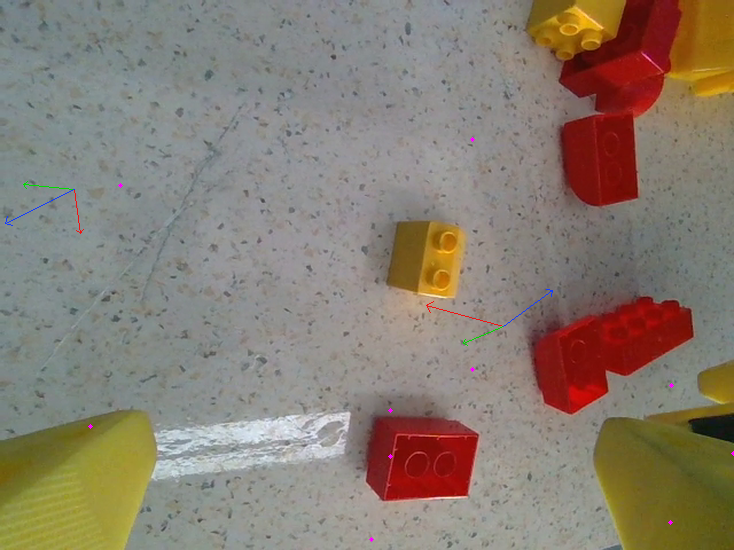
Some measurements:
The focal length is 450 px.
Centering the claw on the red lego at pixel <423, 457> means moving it 2.4 cm to the right and 9.8 cm down.
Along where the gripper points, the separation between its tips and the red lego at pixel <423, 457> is 7.9 cm.
